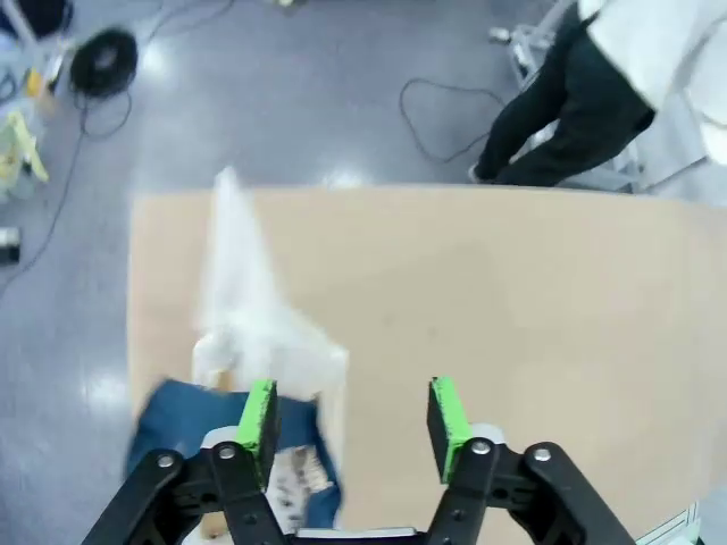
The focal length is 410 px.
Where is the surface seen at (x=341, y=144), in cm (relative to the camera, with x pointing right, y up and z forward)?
(-8.1, 50.2, 149.4)

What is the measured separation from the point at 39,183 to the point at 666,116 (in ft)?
9.057

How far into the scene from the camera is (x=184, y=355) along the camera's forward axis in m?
0.451

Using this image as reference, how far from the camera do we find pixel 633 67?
2.021ft

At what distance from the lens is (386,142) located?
4.984ft

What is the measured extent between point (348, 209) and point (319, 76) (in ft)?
4.224

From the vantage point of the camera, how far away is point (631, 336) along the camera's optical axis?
0.536 meters

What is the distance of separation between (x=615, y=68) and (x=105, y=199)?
5.532ft

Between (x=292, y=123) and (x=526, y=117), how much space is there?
0.863m

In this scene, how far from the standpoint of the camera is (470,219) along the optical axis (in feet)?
1.750

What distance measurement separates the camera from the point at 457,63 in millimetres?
1666

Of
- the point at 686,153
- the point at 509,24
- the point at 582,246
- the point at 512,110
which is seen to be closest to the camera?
the point at 582,246

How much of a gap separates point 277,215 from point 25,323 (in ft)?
4.869

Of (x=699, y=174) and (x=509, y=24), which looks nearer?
(x=699, y=174)

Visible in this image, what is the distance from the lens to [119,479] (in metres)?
1.203

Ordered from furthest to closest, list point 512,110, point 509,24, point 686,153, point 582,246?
point 509,24
point 686,153
point 512,110
point 582,246

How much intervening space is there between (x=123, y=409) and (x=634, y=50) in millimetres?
1795

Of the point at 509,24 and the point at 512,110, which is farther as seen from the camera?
the point at 509,24

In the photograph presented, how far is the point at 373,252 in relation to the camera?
506 mm

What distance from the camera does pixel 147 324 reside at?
450mm

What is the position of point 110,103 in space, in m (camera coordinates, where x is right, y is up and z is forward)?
(-1.097, 0.758, 1.444)

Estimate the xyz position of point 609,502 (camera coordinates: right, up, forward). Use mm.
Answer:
(376, -342, 482)

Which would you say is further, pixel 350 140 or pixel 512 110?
pixel 350 140
